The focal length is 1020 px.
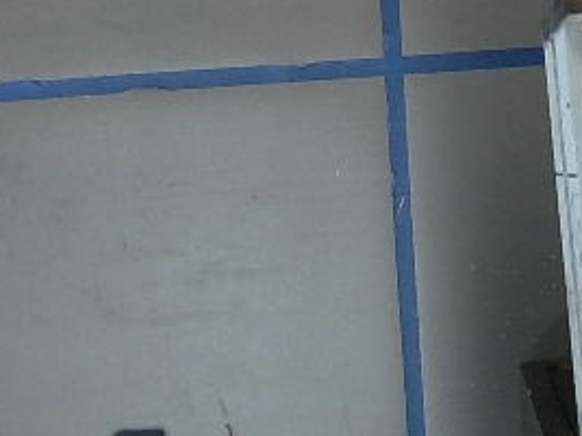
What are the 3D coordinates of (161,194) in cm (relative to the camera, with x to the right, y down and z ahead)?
(-6.8, -1.3, 55.3)

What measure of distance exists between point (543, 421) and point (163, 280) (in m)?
0.220

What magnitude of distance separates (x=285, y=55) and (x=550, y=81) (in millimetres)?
178

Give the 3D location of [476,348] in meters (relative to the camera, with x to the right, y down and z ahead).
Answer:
(0.100, 0.070, 0.542)

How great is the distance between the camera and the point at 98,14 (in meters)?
0.544

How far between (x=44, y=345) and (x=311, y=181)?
0.565ft

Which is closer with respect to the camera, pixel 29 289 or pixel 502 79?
pixel 502 79

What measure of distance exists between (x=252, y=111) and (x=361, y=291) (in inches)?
4.41

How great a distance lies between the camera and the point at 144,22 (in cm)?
54.1

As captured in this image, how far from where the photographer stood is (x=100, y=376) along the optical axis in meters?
0.571

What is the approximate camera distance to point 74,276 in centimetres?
56.5

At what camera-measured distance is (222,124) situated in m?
0.543

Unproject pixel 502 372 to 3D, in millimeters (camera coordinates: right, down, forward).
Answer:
(114, 83, 542)

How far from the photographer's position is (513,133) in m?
0.524

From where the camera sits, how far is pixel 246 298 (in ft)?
1.820

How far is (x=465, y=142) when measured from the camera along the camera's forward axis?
52.8cm

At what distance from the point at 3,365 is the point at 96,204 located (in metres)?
0.104

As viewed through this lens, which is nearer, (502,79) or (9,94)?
(502,79)

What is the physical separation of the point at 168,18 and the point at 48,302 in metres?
0.167

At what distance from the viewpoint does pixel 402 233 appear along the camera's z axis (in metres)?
0.539
